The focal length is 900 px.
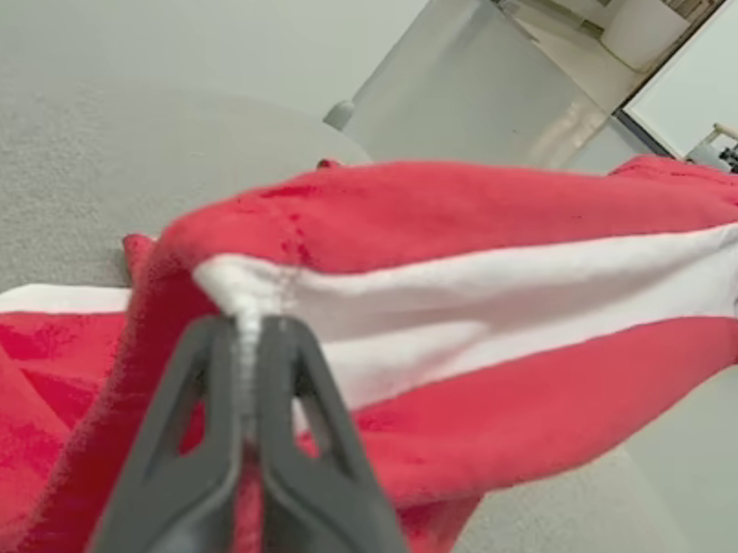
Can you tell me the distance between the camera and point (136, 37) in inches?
37.51

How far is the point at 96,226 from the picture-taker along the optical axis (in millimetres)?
421

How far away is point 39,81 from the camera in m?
0.491

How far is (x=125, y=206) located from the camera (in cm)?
45.2

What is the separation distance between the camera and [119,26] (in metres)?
0.924

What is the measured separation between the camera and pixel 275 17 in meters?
1.067

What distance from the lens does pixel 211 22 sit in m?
1.004

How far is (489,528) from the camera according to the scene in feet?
1.588

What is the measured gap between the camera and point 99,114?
50.5 cm
